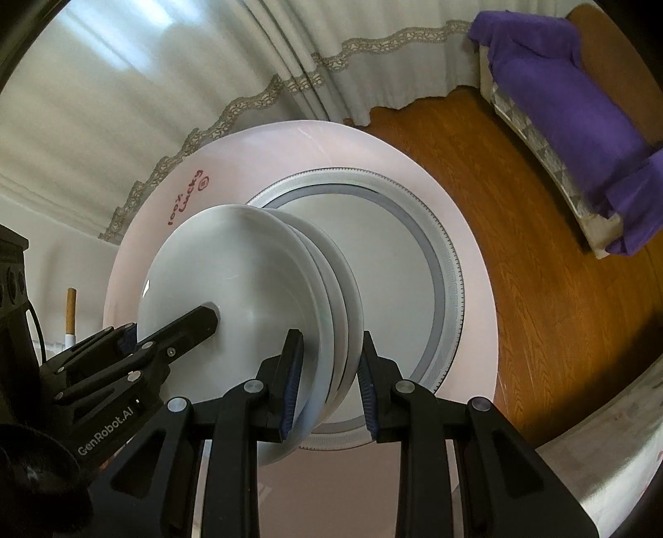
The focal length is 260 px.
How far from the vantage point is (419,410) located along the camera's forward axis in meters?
0.065

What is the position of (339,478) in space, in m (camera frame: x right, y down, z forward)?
(0.010, 0.163, 0.153)

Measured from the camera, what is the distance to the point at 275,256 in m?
0.129

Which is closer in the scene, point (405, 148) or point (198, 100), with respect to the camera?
point (198, 100)

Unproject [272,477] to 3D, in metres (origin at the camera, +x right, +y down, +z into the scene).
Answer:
(-0.050, 0.186, 0.171)

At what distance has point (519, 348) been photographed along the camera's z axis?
24.20 inches

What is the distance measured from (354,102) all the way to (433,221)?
0.948 m

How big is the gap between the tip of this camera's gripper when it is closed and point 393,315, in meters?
0.044

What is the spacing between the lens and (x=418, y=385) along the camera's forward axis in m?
0.076

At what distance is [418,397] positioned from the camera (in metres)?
0.070

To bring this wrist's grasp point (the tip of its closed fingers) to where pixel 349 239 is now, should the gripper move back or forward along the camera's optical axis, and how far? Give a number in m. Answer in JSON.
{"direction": "forward", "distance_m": 0.043}

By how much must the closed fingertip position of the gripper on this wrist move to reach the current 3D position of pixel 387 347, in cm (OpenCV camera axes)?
(3.5, 0.9, 1.7)

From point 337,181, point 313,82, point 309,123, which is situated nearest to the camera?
point 337,181

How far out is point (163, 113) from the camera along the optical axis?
631 mm

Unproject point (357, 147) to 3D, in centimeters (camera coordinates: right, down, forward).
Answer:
(2.8, -11.6, 21.8)

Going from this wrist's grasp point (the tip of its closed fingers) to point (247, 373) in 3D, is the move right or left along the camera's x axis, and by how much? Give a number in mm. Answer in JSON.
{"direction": "left", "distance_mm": 49}

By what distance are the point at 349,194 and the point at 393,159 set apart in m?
0.068

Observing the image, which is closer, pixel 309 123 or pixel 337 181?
pixel 337 181

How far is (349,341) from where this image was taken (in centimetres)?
10.1

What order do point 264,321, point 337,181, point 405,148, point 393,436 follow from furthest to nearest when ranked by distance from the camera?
point 405,148 → point 337,181 → point 264,321 → point 393,436

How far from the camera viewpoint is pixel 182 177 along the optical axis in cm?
32.1

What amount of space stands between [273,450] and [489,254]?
855mm

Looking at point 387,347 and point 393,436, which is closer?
point 393,436

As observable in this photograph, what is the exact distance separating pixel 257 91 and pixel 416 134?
646mm

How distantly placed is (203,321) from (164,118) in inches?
36.56

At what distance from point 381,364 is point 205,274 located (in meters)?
0.113

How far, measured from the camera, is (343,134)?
0.229m
